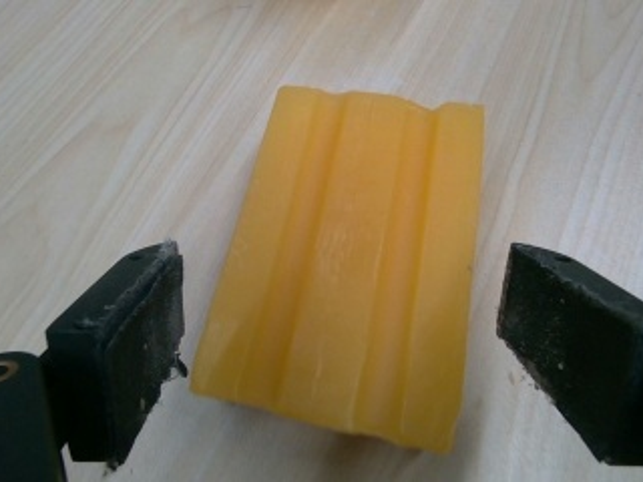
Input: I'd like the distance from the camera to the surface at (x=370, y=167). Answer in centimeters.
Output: 13.5 cm.
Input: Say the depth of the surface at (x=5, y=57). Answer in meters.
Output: 0.215 m.
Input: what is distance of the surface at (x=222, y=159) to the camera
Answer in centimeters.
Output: 18.0 cm.
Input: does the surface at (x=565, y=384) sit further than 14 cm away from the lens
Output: Nope.
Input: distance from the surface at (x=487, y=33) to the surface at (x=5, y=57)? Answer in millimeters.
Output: 237 mm.
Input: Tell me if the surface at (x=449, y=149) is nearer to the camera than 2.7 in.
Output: Nope.
